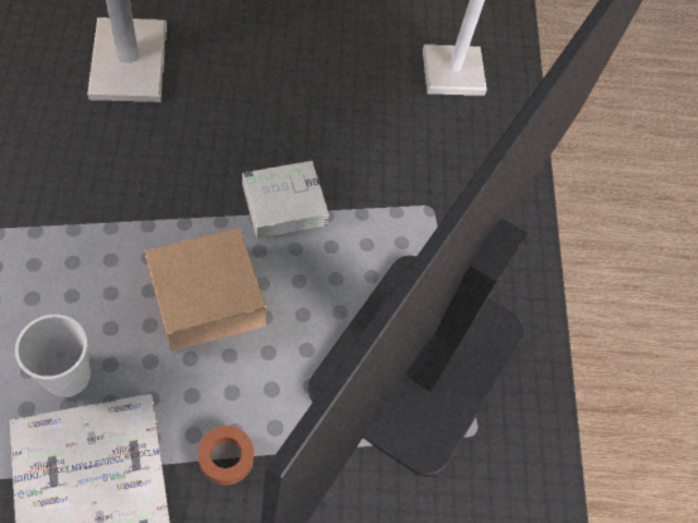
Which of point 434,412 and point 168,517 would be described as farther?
point 434,412

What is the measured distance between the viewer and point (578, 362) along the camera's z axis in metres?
1.96

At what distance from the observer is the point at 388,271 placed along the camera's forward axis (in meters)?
0.97

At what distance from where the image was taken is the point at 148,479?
2.719ft

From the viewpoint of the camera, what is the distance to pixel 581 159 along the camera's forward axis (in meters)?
2.24

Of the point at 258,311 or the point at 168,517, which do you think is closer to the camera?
the point at 168,517

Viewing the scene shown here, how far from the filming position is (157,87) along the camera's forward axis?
1.05 m

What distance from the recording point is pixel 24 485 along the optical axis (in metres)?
0.81

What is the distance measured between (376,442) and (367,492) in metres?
0.05

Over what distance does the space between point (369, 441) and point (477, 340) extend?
0.17 m

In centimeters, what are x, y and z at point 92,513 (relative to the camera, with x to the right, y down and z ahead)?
(-25.0, 24.6, 80.8)

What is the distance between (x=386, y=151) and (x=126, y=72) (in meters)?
0.35

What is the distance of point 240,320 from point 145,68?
15.05 inches

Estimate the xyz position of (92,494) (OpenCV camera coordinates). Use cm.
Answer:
(-25.2, 23.0, 81.6)

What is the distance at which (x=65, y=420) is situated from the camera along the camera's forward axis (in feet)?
2.78

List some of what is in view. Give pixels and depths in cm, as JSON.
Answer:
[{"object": "cup", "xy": [54, 354], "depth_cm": 87.4}, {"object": "box", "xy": [284, 199], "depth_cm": 97.8}]

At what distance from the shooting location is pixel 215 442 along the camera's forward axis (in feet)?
2.79

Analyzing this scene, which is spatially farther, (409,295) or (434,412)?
(434,412)
